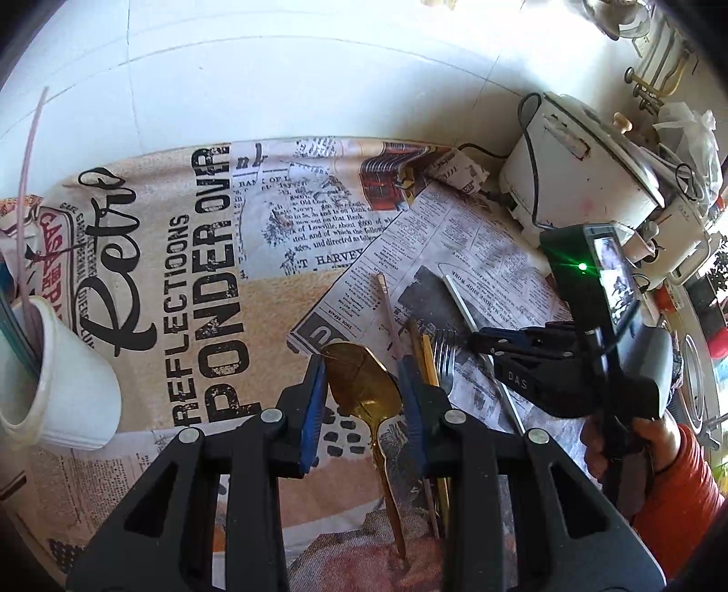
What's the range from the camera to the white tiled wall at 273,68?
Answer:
0.207m
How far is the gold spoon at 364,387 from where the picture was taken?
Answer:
0.112m
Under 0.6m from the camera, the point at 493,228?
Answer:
Yes
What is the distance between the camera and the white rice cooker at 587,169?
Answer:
0.240m
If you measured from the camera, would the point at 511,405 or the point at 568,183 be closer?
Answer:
The point at 511,405
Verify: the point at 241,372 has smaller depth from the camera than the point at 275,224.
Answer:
Yes
